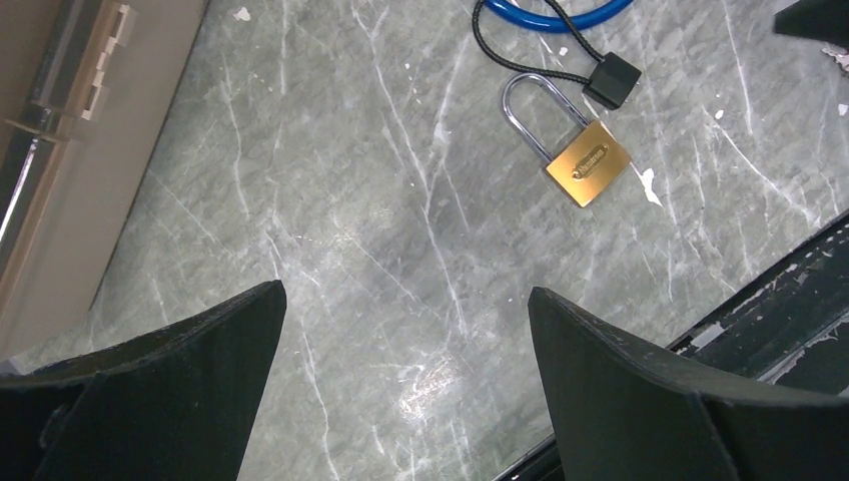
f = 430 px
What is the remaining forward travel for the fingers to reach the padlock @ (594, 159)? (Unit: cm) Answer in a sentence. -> Projected onto the approach axis, the distance from the fingertips to the padlock @ (594, 159) comes to 19.0 cm.
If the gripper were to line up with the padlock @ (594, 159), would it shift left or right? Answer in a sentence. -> In the photo, the padlock @ (594, 159) is found to the right of the gripper.
